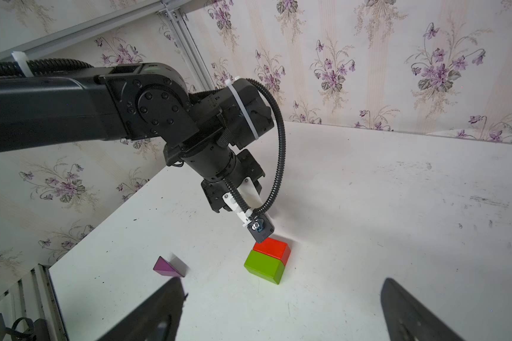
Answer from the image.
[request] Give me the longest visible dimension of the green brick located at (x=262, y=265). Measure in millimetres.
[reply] 66 mm
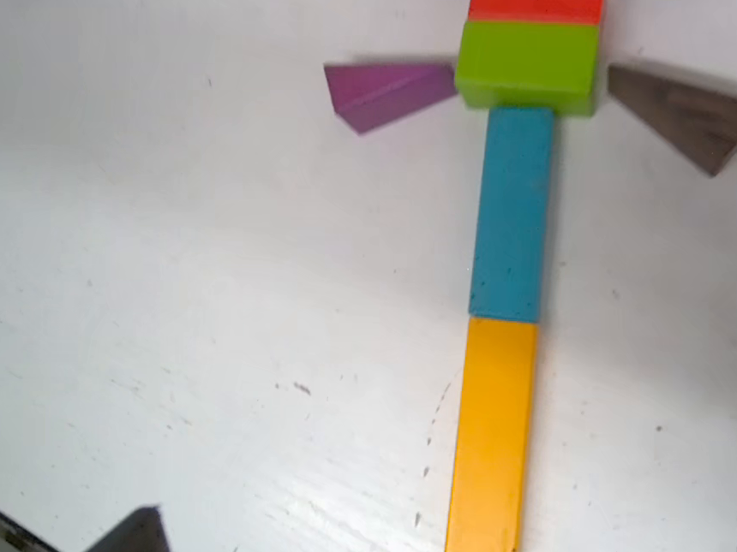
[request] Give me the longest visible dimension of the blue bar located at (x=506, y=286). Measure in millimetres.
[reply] 90 mm
